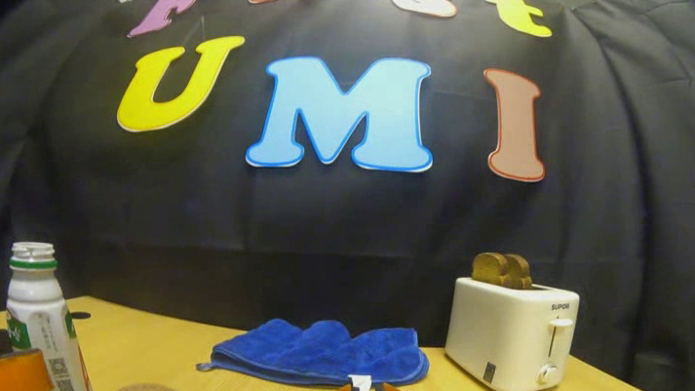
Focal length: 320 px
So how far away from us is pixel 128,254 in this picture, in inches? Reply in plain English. From the lens, pixel 128,254 is about 24.0 in away.
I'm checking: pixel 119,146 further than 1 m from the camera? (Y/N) N
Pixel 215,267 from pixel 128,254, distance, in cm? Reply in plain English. Going straight from pixel 215,267 to pixel 128,254 covers 25.3 cm.
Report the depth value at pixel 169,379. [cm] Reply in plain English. Pixel 169,379 appears at a camera distance of 27.5 cm.
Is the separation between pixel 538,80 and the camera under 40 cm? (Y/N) N
